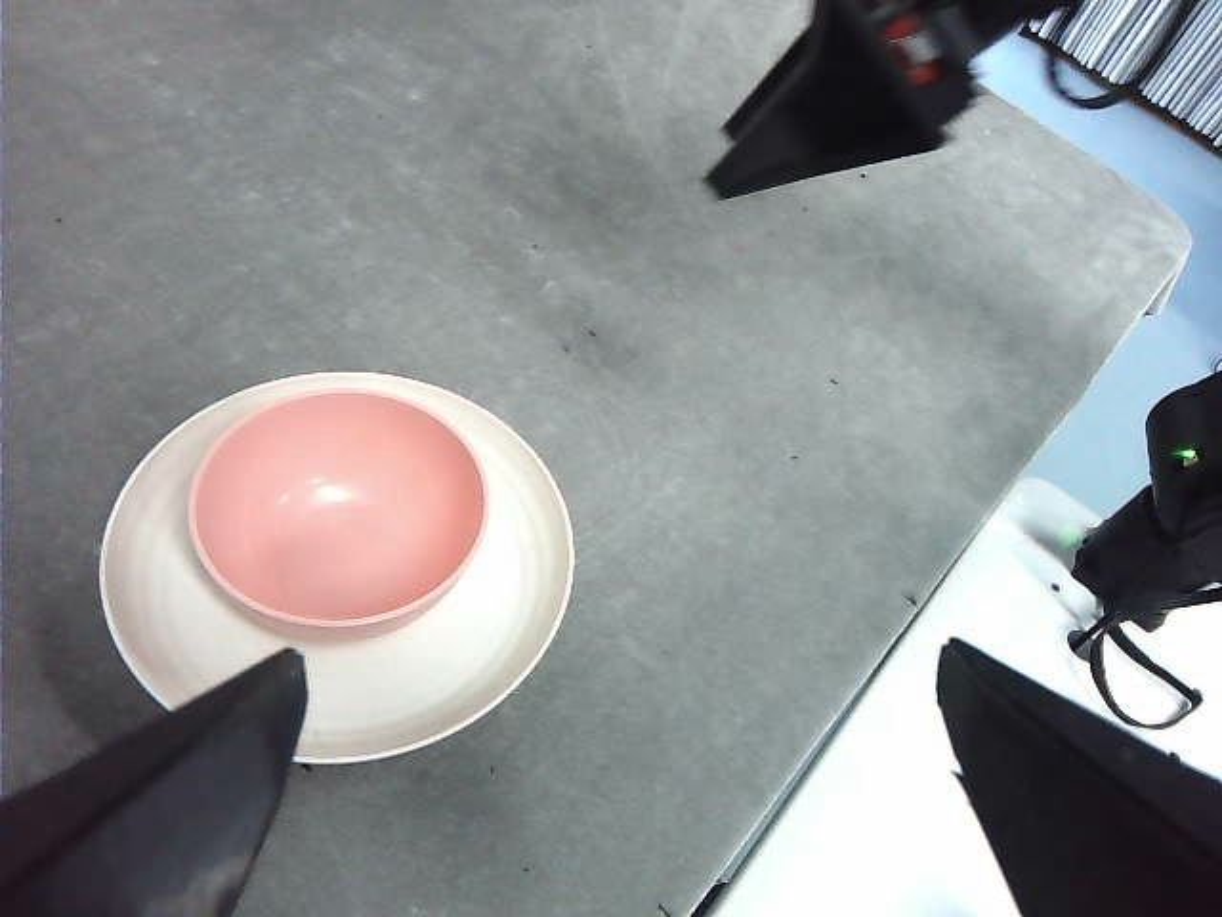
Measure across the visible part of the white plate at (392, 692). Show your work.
Real size ~ 19.3 cm
Edges: (130, 476), (547, 647)
Size in pixels = sqrt((547 - 130)**2 + (647 - 476)**2) = 451 px
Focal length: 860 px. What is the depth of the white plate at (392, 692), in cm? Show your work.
Distance = focal length * real size / size in pixels = 860 * 19.3 / 451 = 36.8 cm
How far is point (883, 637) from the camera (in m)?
0.46
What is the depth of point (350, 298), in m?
0.51
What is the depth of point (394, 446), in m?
0.42
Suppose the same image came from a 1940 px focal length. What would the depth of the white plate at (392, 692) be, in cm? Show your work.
Distance = focal length * real size / size in pixels = 1940 * 19.3 / 451 = 83.0 cm
